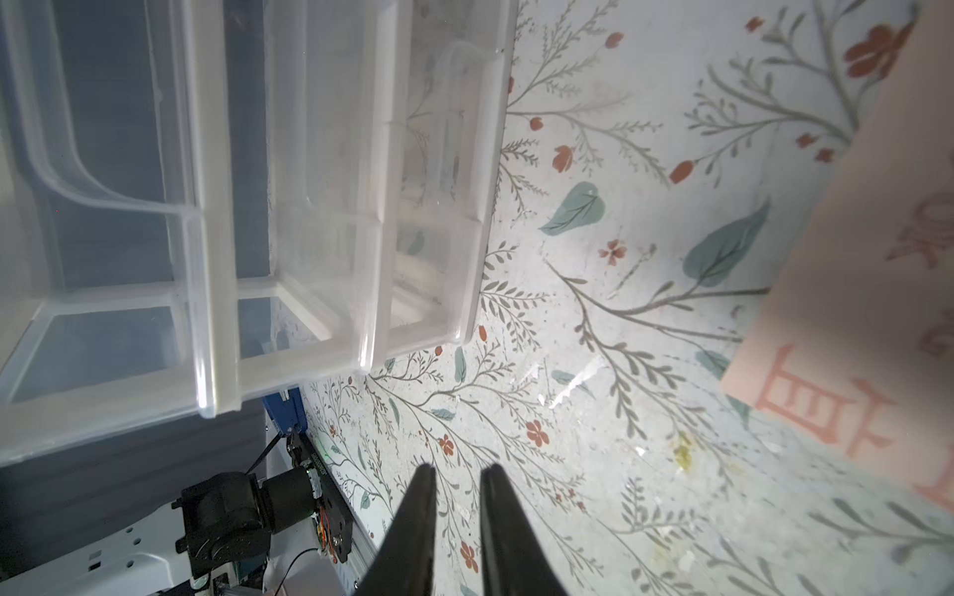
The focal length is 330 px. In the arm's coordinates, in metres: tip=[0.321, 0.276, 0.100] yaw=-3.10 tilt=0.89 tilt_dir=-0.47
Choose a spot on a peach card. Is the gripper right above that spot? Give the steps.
Peach card: at (842, 363)
Where the gripper would land: (605, 399)
Error right in the picture ≈ 0.072 m
Error up in the picture ≈ 0.031 m
Picture right, in the arm's axes = (cos(yaw), sin(yaw)) = (cos(-3.10), sin(-3.10)) = (-0.999, -0.042)
Picture up, in the arm's axes = (-sin(yaw), cos(yaw)) = (0.042, -0.999)
Move = error right × picture right + error up × picture up = 0.072 × (-0.999, -0.042) + 0.031 × (0.042, -0.999) = (-0.071, -0.034) m
New position = tip + move = (0.321, 0.276) + (-0.071, -0.034) = (0.250, 0.242) m
Length of the move = √((-0.071)² + (-0.034)²) = 0.079 m
Lined up (within 0.02 m)? 0.079 ≥ 0.02, so no
